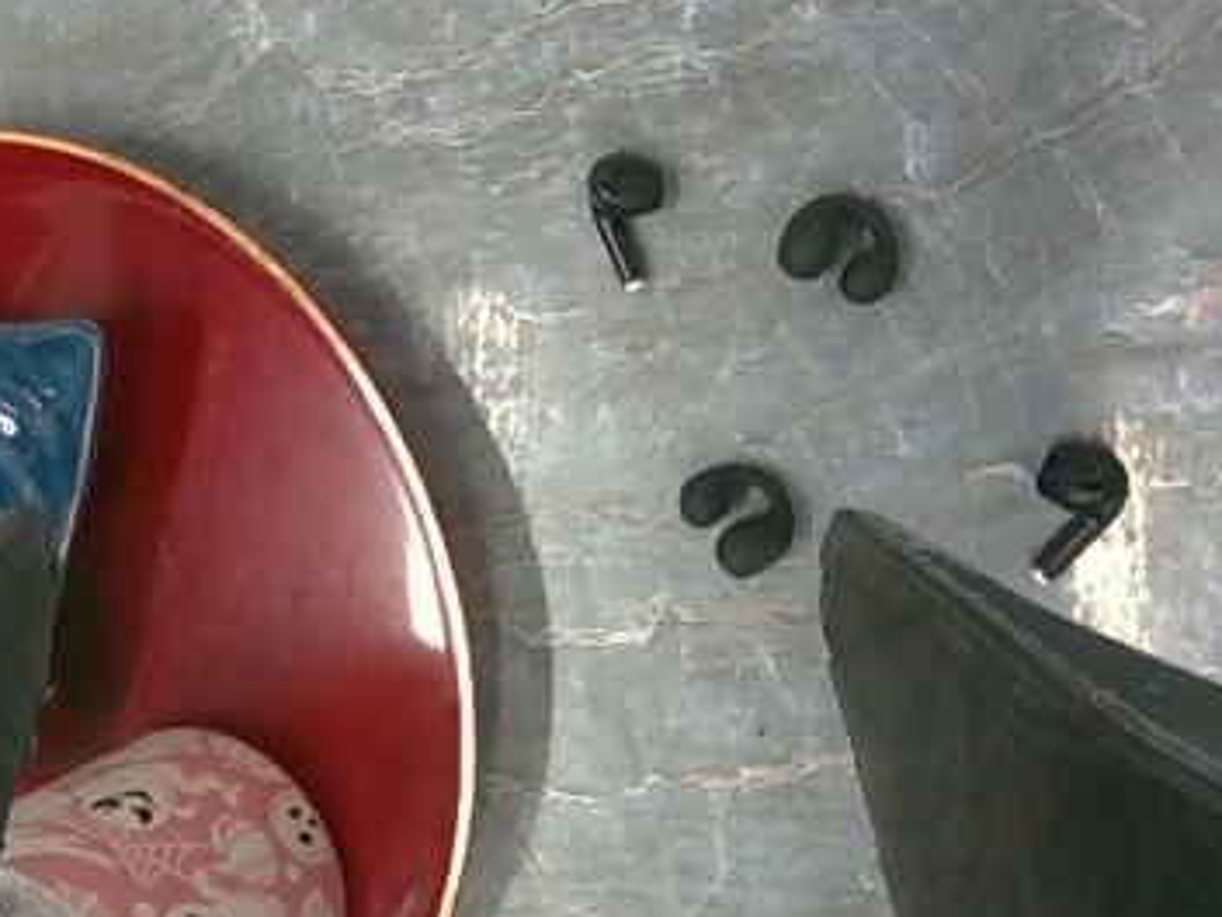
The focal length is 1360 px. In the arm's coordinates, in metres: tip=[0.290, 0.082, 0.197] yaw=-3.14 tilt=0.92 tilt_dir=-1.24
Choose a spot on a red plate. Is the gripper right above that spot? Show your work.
Red plate: at (269, 599)
Spot straight below the gripper: (743, 428)
Offset right in the picture: about -0.126 m
Offset up in the picture: about -0.049 m
Picture right, in the arm's axes = (cos(yaw), sin(yaw)) = (cos(-3.14), sin(-3.14)) = (-1.000, -0.002)
Picture up, in the arm's axes = (-sin(yaw), cos(yaw)) = (0.002, -1.000)
Move = offset right * picture right + offset up * picture up = -0.126 * (-1.000, -0.002) + (-0.049) * (0.002, -1.000) = (0.126, 0.049) m
New position = tip + move = (0.290, 0.082) + (0.126, 0.049) = (0.416, 0.131) m
Length of the move = sqrt(0.126^2 + 0.049^2) = 0.135 m
Lined up (within 0.02 m)? 0.135 >= 0.02, so no
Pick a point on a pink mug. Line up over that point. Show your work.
Pink mug: at (168, 884)
Spot straight below the gripper: (743, 428)
Offset right in the picture: about -0.113 m
Offset up in the picture: about -0.099 m
Picture right, in the arm's axes = (cos(yaw), sin(yaw)) = (cos(-3.14), sin(-3.14)) = (-1.000, -0.002)
Picture up, in the arm's axes = (-sin(yaw), cos(yaw)) = (0.002, -1.000)
Move = offset right * picture right + offset up * picture up = -0.113 * (-1.000, -0.002) + (-0.099) * (0.002, -1.000) = (0.113, 0.099) m
New position = tip + move = (0.290, 0.082) + (0.113, 0.099) = (0.403, 0.181) m
Length of the move = sqrt(0.113^2 + 0.099^2) = 0.150 m
Lined up before the move (within 0.02 m)? 0.150 >= 0.02, so no
